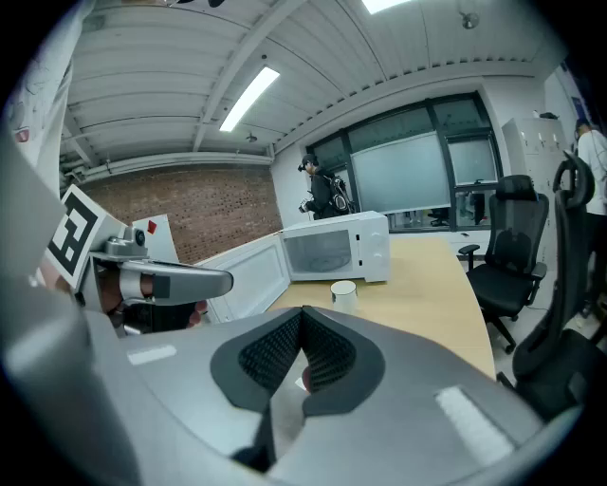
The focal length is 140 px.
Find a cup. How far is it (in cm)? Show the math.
Location: (344, 296)
Opposite edges: (332, 297), (357, 297)
Apparent size = 357 - 332 = 25 px
Actual size ≈ 7.0 cm
Depth = focal length × actual size / apparent size = 140 × 7.0 / 25 = 39.2 cm
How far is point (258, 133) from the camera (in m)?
2.112
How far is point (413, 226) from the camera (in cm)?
192.2
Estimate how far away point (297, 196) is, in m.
2.764
